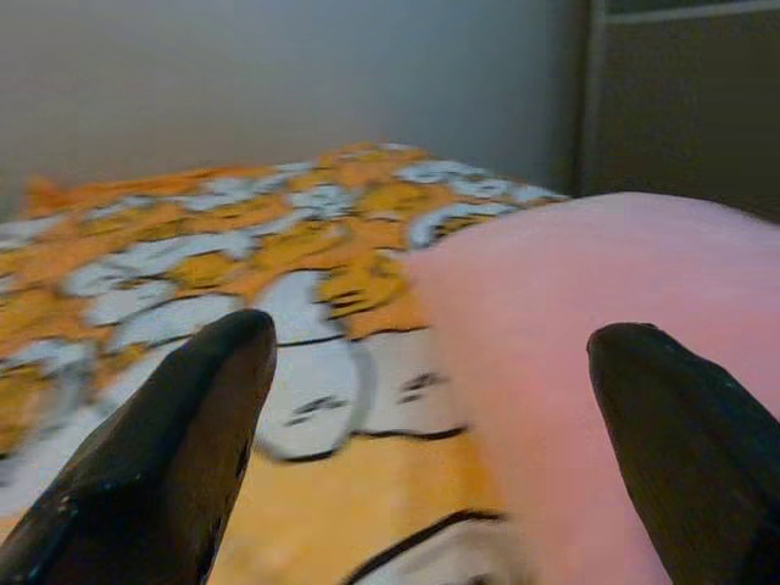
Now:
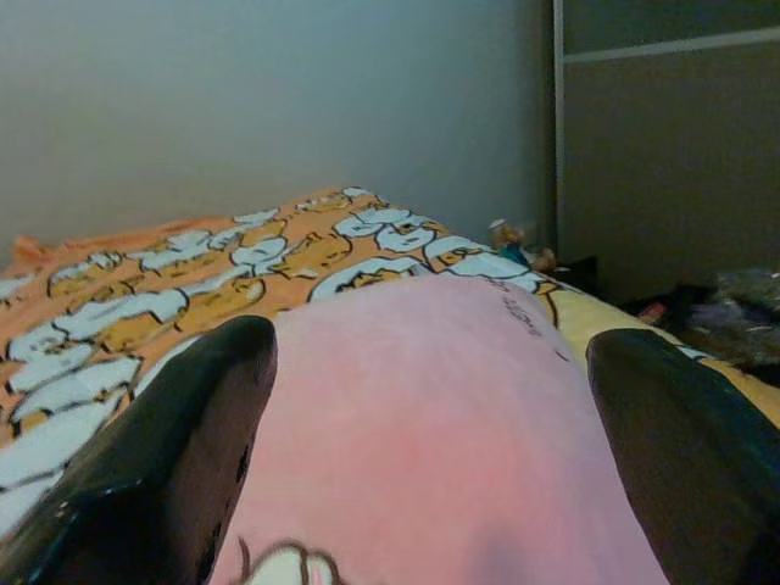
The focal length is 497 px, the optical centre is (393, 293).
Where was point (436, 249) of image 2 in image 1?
[524, 195]
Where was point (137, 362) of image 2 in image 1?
[228, 299]
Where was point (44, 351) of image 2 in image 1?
[111, 287]
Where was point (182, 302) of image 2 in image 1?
[249, 243]
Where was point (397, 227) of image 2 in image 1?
[466, 175]
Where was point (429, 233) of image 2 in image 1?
[502, 182]
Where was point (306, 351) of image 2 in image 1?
[567, 251]
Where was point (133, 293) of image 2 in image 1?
[186, 233]
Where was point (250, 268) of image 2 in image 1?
[315, 211]
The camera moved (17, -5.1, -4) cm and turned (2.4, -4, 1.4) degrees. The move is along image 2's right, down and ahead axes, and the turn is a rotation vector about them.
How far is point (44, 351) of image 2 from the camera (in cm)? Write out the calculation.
Match in image 1: (111, 287)
Lens distortion: small
With the camera's turn undone = (111, 287) rotated by (-2.4, 4, -1.4) degrees = (155, 314)
Shift in x = 155 - 44 = 111 px
Pixels from centre = 155 - 393 = -238 px
Depth = (focal length * move right - pixels from centre * move ahead) / shift = (497 * 17 - (-238) * (-4)) / 111 = (8449 - 952) / 111 = 7497 / 111 = 67.5 cm
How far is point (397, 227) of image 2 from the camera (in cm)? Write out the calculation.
Match in image 1: (466, 175)
Lens distortion: small
With the camera's turn undone = (466, 175) rotated by (-2.4, 4, -1.4) degrees = (498, 193)
Shift in x = 498 - 397 = 101 px
Pixels from centre = 498 - 393 = 105 px
Depth = (focal length * move right - pixels from centre * move ahead) / shift = (497 * 17 - 105 * (-4)) / 101 = (8449 - (-420)) / 101 = 8869 / 101 = 87.8 cm
